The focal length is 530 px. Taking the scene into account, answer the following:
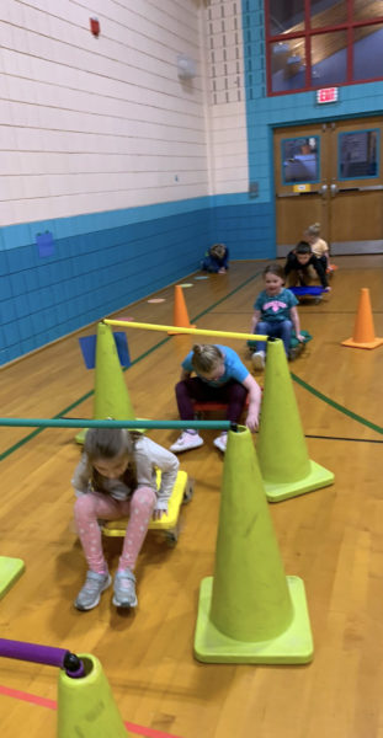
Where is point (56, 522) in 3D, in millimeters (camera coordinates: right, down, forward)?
(-578, 654, 2271)

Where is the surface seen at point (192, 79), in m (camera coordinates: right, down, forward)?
(0.02, -4.45, 8.18)

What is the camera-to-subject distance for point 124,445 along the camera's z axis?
169 cm

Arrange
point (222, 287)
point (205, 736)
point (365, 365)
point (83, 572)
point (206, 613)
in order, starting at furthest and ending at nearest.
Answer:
point (222, 287) → point (365, 365) → point (83, 572) → point (206, 613) → point (205, 736)

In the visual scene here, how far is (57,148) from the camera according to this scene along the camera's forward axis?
5020 millimetres

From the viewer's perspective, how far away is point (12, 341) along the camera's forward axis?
4.60m

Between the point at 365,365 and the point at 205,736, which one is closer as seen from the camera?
the point at 205,736

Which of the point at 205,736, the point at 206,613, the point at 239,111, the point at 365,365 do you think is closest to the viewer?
the point at 205,736

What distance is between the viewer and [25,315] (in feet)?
15.5

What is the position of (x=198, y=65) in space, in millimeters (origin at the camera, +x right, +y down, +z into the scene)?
(117, -4788, 8398)

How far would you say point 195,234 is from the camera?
844cm

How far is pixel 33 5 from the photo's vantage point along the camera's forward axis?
460 cm

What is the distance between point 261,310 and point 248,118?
19.4 feet

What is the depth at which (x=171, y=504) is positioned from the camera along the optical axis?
2.00 meters

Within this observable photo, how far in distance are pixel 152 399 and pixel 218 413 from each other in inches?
23.1

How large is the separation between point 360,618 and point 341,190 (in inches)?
316

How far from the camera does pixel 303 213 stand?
882cm

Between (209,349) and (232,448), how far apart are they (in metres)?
1.05

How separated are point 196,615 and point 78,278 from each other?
4.31m

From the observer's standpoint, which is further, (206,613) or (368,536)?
(368,536)

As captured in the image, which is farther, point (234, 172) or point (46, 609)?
point (234, 172)

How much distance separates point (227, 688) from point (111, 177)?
555 centimetres

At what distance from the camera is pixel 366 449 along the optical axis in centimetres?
259
